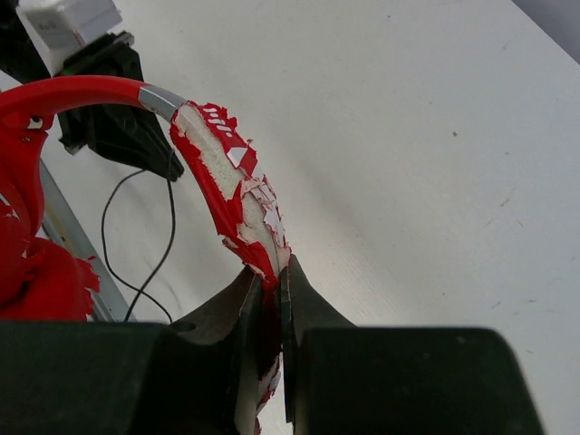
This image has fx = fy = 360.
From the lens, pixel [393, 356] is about 33 millimeters away.
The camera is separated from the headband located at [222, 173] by 111 millimeters.
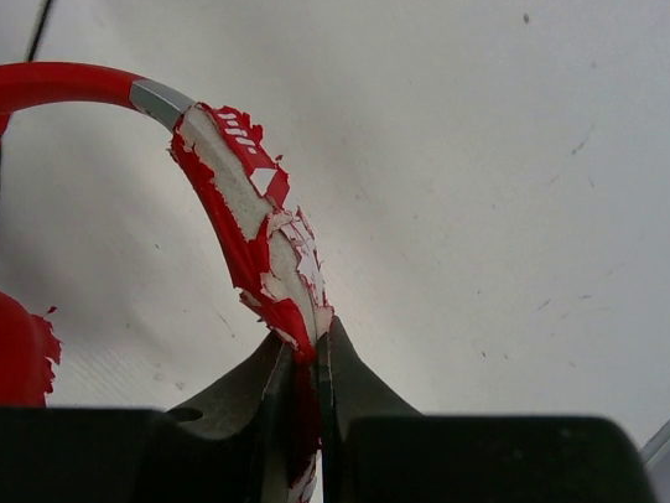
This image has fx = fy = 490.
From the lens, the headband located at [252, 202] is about 114 millimeters away.
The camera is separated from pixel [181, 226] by 319 millimeters.
